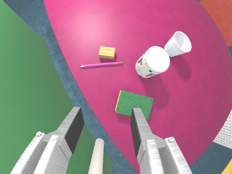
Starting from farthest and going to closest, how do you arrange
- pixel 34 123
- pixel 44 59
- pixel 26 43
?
pixel 44 59 → pixel 26 43 → pixel 34 123

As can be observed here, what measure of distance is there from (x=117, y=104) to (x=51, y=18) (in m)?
0.485

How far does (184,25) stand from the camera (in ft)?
1.262

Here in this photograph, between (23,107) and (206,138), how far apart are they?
0.939 meters

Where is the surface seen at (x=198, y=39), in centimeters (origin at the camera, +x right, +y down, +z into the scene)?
(46.1, -26.8, 39.0)

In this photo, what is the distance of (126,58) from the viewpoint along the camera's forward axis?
345 millimetres

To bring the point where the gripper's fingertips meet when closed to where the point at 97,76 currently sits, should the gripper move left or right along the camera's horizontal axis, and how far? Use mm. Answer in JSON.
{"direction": "left", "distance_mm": 51}

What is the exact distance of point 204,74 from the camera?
1.237 feet

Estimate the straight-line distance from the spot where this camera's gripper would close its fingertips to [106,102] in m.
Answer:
0.228

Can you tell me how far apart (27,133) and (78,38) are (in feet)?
1.372

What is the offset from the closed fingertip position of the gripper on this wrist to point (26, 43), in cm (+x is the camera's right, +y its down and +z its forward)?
(-65.0, -35.4, 38.4)

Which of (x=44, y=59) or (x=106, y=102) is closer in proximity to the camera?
(x=106, y=102)

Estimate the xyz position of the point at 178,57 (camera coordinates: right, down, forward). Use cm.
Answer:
(26.8, -12.6, 36.5)

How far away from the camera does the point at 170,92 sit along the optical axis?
1.157ft

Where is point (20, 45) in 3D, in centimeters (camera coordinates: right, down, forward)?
(-61.7, -26.7, 40.2)

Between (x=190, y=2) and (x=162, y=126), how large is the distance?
34.41 inches

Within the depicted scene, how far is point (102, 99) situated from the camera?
0.330 meters

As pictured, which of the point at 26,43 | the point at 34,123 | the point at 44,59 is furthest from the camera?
the point at 44,59

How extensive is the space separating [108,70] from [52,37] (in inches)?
41.70

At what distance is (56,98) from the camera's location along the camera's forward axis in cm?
65.7

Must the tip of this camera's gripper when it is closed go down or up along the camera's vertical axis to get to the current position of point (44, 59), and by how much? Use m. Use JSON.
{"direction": "up", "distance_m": 0.279}

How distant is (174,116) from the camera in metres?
0.349

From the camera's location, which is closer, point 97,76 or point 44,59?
point 97,76

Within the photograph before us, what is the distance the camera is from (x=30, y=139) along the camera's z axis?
0.250 m

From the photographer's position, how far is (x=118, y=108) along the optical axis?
0.976ft

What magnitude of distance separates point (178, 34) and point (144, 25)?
5.89 inches
